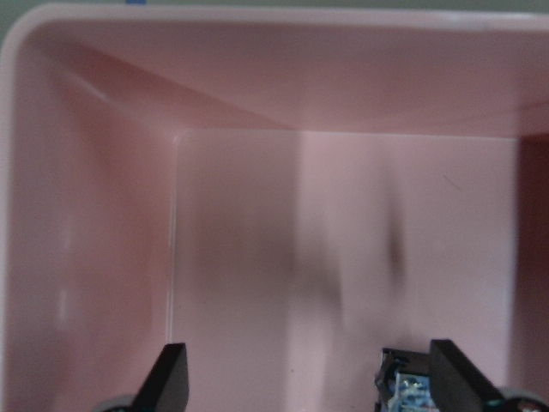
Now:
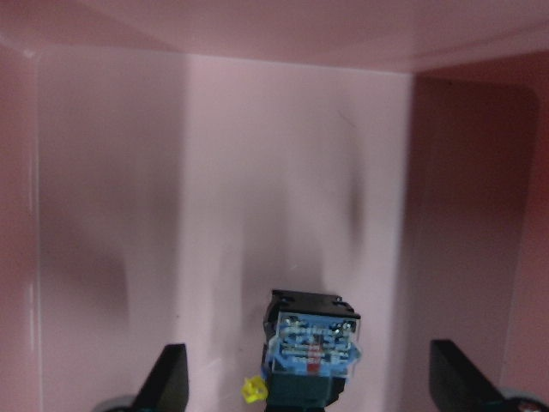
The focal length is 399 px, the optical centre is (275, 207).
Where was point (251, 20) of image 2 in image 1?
[372, 105]
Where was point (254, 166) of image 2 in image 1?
[363, 228]
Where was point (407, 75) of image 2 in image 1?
[512, 140]
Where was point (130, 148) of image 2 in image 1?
[252, 215]
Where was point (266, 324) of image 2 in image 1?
[379, 382]
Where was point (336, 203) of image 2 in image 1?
[445, 264]
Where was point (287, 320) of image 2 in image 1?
[405, 382]
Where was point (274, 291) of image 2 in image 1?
[384, 349]
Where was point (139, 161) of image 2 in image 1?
[259, 226]
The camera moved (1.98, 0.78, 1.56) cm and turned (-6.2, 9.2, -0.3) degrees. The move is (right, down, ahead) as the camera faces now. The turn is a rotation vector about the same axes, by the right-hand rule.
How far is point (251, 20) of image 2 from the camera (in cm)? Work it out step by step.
Match in image 1: (372, 105)
Lens distortion: small
With the camera's turn undone = (372, 105) rotated by (6.2, -9.2, 0.3) degrees = (309, 61)
Shift in x = 309 - 251 = 58 px
Pixels from centre = 309 - 275 = 34 px
Depth = (focal length × move right - pixels from centre × move ahead) / shift = (399 × 1.98 - 34 × 1.56) / 58 = (790.02 - 53.04) / 58 = 736.98 / 58 = 12.7 cm
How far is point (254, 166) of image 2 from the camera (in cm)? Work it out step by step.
Match in image 1: (363, 228)
Lens distortion: small
With the camera's turn undone = (363, 228) rotated by (6.2, -9.2, 0.3) degrees = (298, 185)
Shift in x = 298 - 254 = 44 px
Pixels from centre = 298 - 275 = 23 px
Depth = (focal length × move right - pixels from centre × move ahead) / shift = (399 × 1.98 - 23 × 1.56) / 44 = (790.02 - 35.88) / 44 = 754.14 / 44 = 17.1 cm
